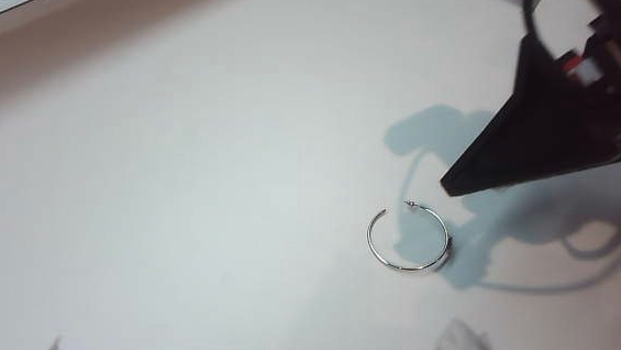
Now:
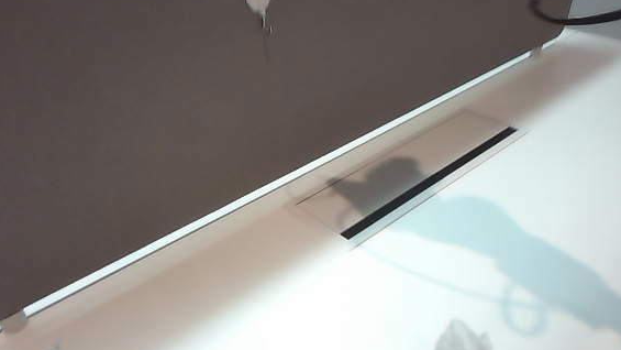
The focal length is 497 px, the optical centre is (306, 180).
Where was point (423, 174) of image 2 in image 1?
out of view
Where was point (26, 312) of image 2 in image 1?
out of view
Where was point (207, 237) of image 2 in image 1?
out of view
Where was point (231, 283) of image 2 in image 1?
[156, 5]
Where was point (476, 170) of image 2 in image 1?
out of view
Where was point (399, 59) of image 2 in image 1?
out of view
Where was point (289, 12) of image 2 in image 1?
out of view
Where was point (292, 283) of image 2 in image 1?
[219, 4]
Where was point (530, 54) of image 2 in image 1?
out of view
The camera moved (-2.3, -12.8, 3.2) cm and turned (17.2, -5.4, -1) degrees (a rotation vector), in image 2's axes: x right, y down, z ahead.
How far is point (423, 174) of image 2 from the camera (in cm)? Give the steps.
Same point in image 1: out of view, so can't triangulate
Estimated depth ≈ 67.9 cm
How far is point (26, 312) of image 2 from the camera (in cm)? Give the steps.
Same point in image 1: out of view, so can't triangulate
Estimated depth ≈ 49.2 cm
